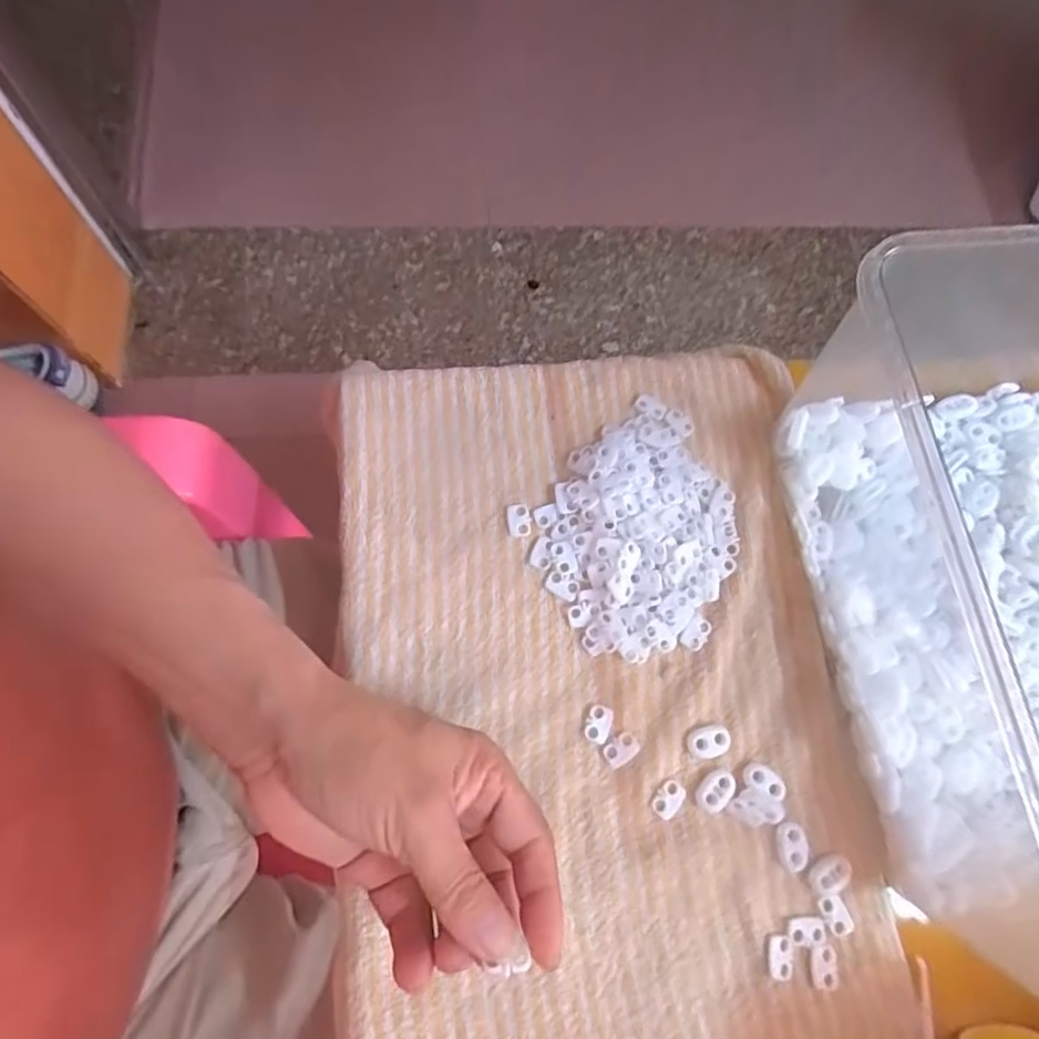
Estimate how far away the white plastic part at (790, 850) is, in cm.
32.0
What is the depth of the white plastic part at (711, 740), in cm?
33.0
